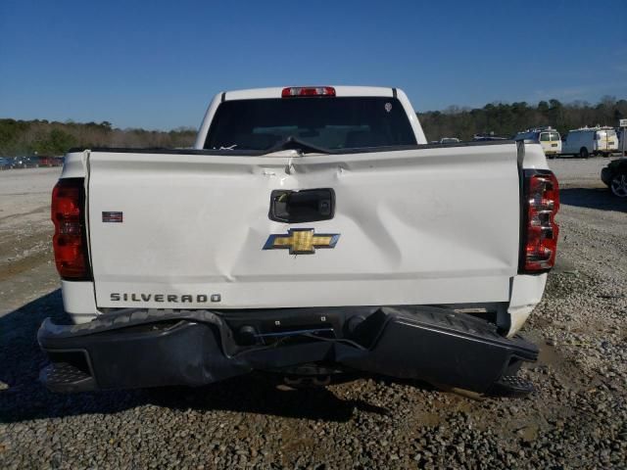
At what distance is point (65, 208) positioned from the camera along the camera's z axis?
102 inches

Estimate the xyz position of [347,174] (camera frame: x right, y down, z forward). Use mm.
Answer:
(168, -299, 2588)

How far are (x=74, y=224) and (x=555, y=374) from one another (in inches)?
133

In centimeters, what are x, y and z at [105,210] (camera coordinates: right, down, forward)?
(-102, -12, 257)

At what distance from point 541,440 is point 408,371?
1.14m

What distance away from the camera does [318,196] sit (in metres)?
2.58

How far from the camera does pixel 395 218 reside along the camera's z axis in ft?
8.45

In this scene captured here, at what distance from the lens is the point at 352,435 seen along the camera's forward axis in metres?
3.09

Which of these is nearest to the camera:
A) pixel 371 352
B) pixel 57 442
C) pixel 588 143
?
pixel 371 352

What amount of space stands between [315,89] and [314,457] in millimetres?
2861

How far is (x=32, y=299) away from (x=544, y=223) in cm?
578

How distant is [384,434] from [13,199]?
1992cm

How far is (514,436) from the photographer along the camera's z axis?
3.03m

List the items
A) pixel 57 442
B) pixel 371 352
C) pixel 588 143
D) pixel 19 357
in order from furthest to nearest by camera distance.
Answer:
pixel 588 143 → pixel 19 357 → pixel 57 442 → pixel 371 352

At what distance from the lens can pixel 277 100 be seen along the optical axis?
4.51 metres

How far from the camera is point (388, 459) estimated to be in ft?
9.30

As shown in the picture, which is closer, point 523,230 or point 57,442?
point 523,230

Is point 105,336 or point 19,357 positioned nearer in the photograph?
point 105,336

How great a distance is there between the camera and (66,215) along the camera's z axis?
2.60 metres

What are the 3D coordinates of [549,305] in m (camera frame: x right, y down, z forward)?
(2.44, 0.72, 5.39)

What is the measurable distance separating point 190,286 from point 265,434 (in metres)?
1.12

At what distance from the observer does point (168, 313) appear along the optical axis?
8.35 ft

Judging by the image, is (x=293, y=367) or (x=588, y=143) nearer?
(x=293, y=367)
